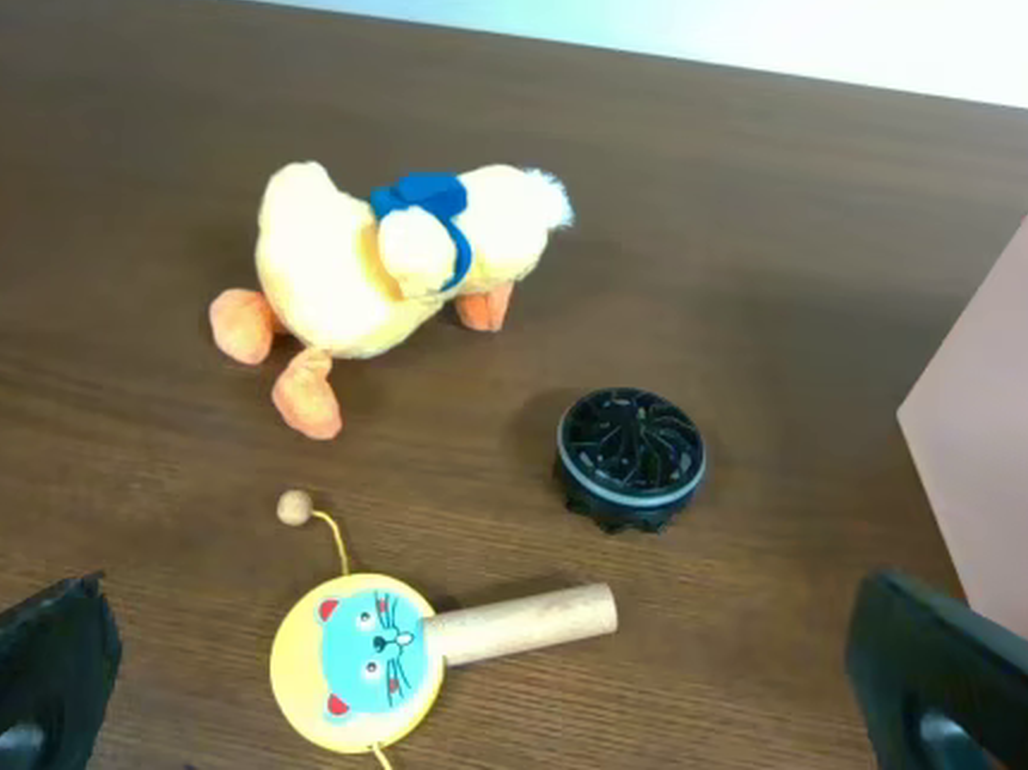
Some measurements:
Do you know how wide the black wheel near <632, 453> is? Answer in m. About 0.051 m across.
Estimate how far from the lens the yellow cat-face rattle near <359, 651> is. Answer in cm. Looks like 22.0 cm.
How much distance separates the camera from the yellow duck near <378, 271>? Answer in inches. The yellow duck near <378, 271> sits about 11.1 in away.
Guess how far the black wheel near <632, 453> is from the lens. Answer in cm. Roughly 26.9 cm.
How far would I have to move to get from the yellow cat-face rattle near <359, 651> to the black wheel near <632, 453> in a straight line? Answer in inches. Around 4.4 in.
